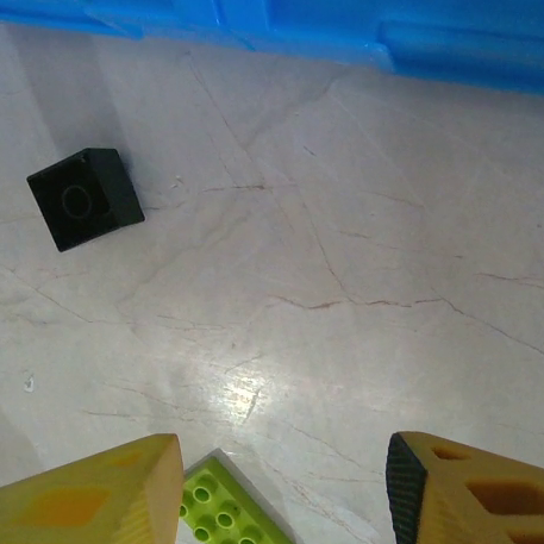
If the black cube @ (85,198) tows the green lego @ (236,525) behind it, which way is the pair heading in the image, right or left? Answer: left
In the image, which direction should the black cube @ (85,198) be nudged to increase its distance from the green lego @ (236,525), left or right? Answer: left
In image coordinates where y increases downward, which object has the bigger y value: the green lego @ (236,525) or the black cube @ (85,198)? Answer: the green lego
